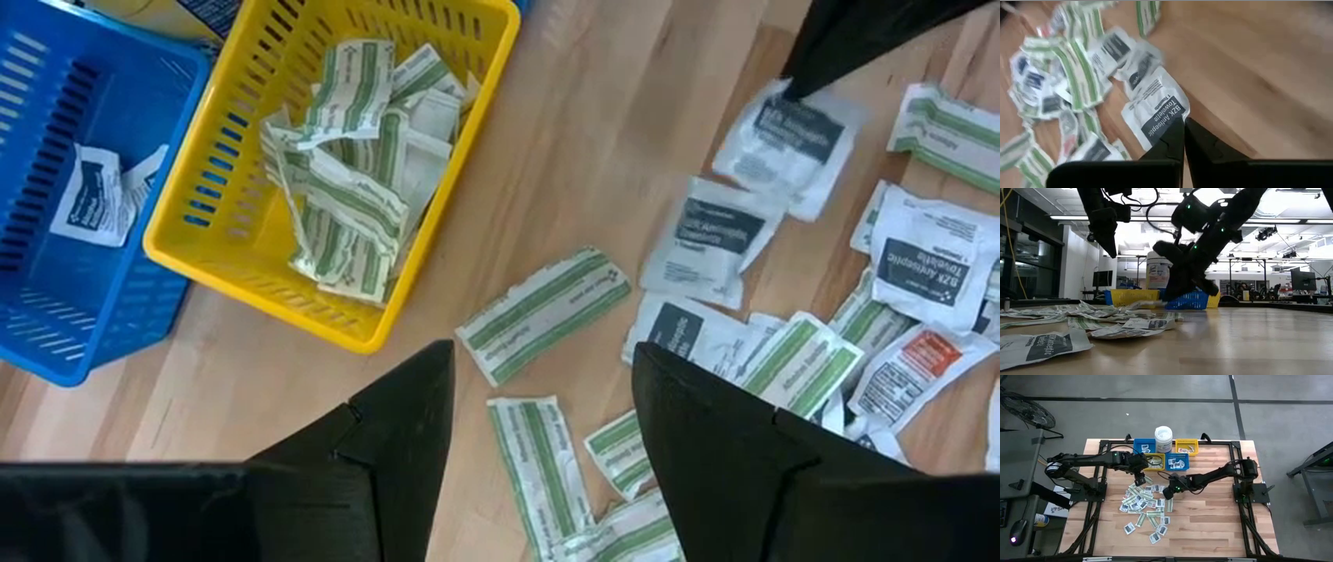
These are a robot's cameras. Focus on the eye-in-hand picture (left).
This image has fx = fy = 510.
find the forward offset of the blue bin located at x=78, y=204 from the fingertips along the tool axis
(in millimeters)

170 millimeters

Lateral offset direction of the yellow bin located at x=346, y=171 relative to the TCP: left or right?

Left

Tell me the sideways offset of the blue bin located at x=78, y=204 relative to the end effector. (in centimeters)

23.8 centimeters left

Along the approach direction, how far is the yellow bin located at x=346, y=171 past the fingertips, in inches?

4.5 inches

